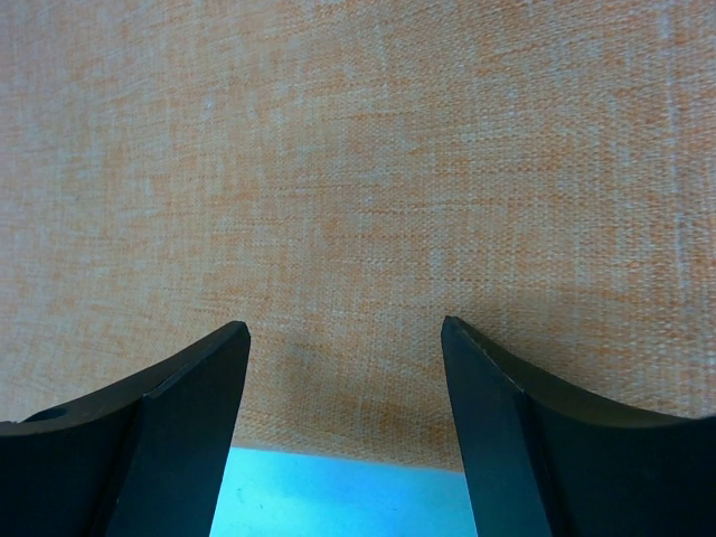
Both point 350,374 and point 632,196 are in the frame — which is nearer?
point 632,196

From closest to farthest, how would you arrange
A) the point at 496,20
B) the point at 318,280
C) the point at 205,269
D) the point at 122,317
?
the point at 496,20 → the point at 318,280 → the point at 205,269 → the point at 122,317

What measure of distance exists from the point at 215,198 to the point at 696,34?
0.623ft

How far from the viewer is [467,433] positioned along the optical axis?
11.6 centimetres

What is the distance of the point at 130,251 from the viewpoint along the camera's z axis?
241 mm

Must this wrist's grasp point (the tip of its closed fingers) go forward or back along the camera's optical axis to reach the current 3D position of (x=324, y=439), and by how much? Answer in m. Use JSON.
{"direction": "forward", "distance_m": 0.030}

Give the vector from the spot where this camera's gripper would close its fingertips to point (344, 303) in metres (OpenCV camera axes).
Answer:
(-0.001, -0.007, 0.026)

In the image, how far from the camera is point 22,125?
0.298 metres

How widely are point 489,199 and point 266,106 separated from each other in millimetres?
111

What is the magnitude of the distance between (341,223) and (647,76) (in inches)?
4.38

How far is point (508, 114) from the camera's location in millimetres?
149

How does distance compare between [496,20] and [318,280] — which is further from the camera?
[318,280]

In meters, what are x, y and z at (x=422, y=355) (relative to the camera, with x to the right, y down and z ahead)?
(0.022, 0.030, 0.160)

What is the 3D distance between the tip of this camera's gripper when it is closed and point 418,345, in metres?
0.030

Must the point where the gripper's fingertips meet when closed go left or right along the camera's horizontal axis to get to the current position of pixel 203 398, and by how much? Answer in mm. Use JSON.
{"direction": "left", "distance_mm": 33}

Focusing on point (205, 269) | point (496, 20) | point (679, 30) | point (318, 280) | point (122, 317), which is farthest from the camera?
point (122, 317)

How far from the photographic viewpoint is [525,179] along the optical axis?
145mm

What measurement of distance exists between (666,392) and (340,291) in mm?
111

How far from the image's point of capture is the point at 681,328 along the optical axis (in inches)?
4.86

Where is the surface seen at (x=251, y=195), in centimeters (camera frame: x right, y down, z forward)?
(-5.0, -3.5, 20.2)

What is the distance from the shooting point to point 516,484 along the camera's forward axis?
7.9cm

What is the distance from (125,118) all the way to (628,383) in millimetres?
270

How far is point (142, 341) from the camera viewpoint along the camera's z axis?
0.234m

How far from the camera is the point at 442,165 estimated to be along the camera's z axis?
0.524ft

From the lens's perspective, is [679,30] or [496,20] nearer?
[679,30]

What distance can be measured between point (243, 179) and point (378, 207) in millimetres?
72

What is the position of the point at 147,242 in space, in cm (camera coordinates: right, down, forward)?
(-11.4, -1.6, 23.5)
